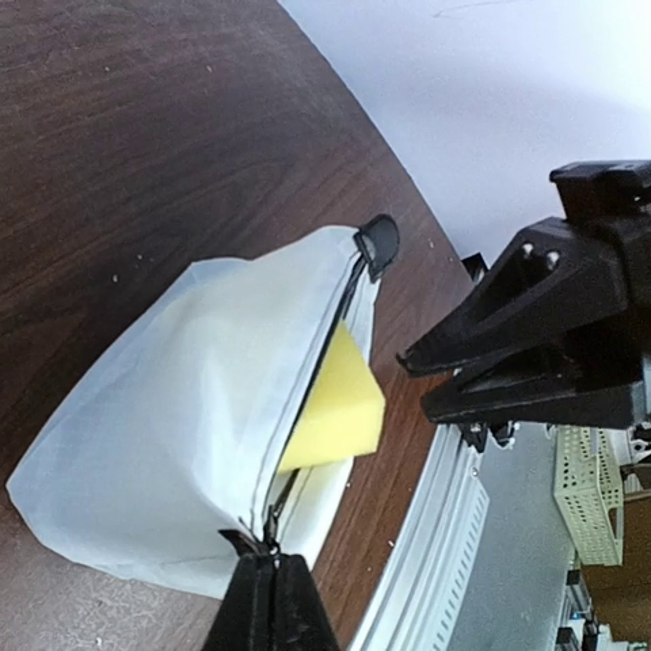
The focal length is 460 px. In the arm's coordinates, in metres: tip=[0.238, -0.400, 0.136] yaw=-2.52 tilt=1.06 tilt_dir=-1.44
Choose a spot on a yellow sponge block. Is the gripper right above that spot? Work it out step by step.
Yellow sponge block: pixel (338, 427)
Spot straight below the gripper: (159, 562)
Error right in the picture ≈ 0.044 m
Error up in the picture ≈ 0.046 m
Picture right, in the arm's axes = (cos(yaw), sin(yaw)) = (cos(-2.52), sin(-2.52)) = (-0.813, -0.582)
Picture up, in the arm's axes = (-sin(yaw), cos(yaw)) = (0.582, -0.813)
Move = error right * picture right + error up * picture up = 0.044 * (-0.813, -0.582) + 0.046 * (0.582, -0.813) = (-0.009, -0.063) m
New position = tip + move = (0.238, -0.400) + (-0.009, -0.063) = (0.229, -0.463) m
Length of the move = sqrt((-0.009)^2 + (-0.063)^2) = 0.064 m
Lined up (within 0.02 m)? 0.064 >= 0.02, so no
